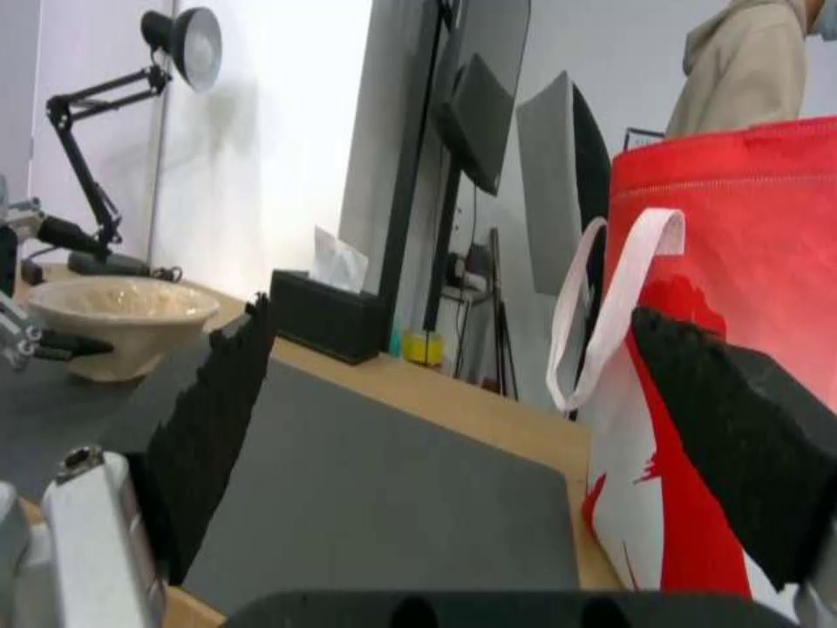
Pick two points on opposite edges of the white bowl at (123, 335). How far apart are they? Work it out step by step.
Actual span ≈ 12.3 cm
Opposite edges: (123, 277), (123, 380)
Span in the image = 380 − 277 = 103 px
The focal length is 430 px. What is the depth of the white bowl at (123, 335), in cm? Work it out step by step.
Depth = focal length × actual span / span in the image = 430 × 12.3 / 103 = 51.3 cm
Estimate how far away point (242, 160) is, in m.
1.098
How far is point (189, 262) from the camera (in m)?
1.181
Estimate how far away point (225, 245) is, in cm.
113.3
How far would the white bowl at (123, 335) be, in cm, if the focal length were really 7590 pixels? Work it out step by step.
Depth = focal length × actual span / span in the image = 7590 × 12.3 / 103 = 906.4 cm
